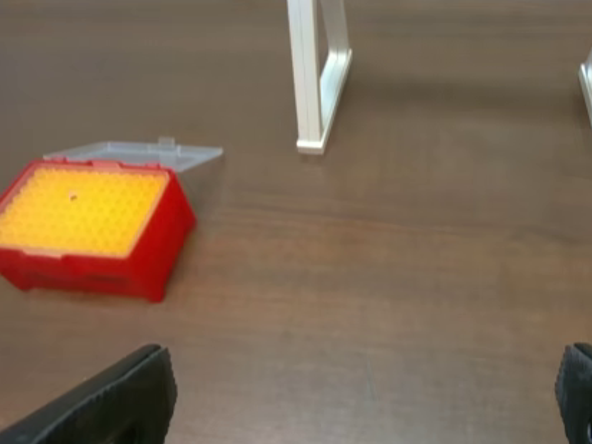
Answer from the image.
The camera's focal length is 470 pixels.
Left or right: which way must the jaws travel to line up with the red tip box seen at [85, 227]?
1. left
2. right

1

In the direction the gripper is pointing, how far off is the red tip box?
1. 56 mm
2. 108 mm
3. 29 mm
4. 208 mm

4

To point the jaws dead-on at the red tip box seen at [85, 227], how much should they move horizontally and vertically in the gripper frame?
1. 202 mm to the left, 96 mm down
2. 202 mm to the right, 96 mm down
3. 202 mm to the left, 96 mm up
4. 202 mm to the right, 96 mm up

1

